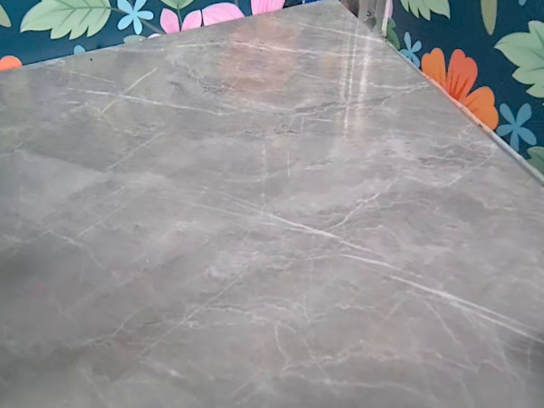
Query: How far do you reckon the table at (233, 193) is from the point at (268, 113)? Tell me briefly.
Result: approx 8.4cm
Query: What's the camera's distance to the table at (233, 193)? Tell me briefly.
Result: That's 28.5cm.
Query: how far apart the point at (232, 279) and the point at (251, 179)
Tell me briefly.
Result: Around 7.3cm, point to point.
Query: Guess how far the point at (189, 192) is from the lens. Tell me briefly.
Result: Somewhere near 28.5cm.
Query: How far back from the lens is the point at (143, 229)? Tell me briefly.
Result: 26.2cm, roughly.
